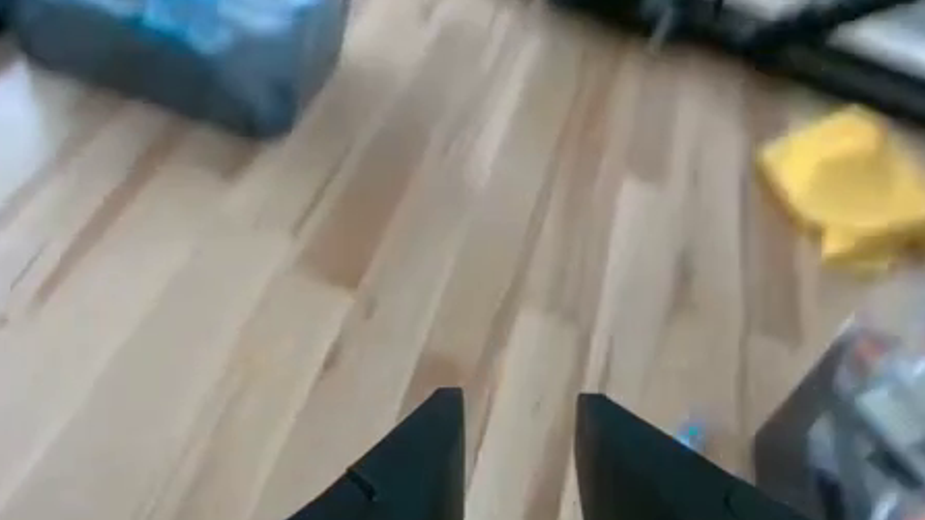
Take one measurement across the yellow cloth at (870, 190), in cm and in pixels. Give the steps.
True size ≈ 11.7 cm
Endpoints: (821, 120), (911, 248)
Size in the image = √((911 - 821)² + (248 - 120)²) = 156 px
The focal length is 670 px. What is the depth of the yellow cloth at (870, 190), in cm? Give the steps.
Distance = focal length · true size / size in the image = 670 · 11.7 / 156 = 50.2 cm
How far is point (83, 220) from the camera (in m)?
0.357
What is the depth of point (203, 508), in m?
0.286
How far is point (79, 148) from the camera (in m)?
0.385
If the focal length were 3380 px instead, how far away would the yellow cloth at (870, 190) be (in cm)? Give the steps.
Distance = focal length · true size / size in the image = 3380 · 11.7 / 156 = 253.5 cm
